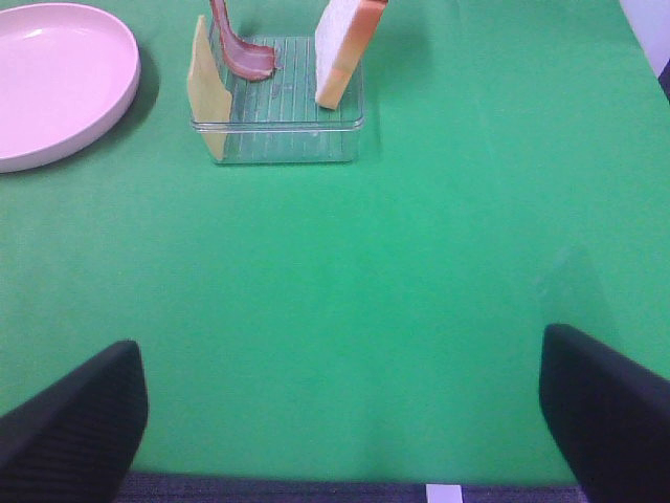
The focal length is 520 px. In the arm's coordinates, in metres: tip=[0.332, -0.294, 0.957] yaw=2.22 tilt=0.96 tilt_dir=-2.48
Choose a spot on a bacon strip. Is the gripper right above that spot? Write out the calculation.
Bacon strip: at (247, 60)
Spot straight below the gripper: (332, 501)
Offset right in the image ≈ -0.080 m
Offset up in the image ≈ 0.376 m
Image right, in the arm's axes = (cos(yaw), sin(yaw)) = (cos(2.22), sin(2.22)) = (-0.605, 0.797)
Image up, in the arm's axes = (-sin(yaw), cos(yaw)) = (-0.797, -0.605)
Move = offset right · image right + offset up · image up = -0.080 · (-0.605, 0.797) + 0.376 · (-0.797, -0.605) = (-0.251, -0.291) m
Goal = tip + move = (0.332, -0.294) + (-0.251, -0.291) = (0.081, -0.585) m
Length of the move = √((-0.251)² + (-0.291)²) = 0.384 m
Lined up (within 0.02 m)? 0.384 ≥ 0.02, so no
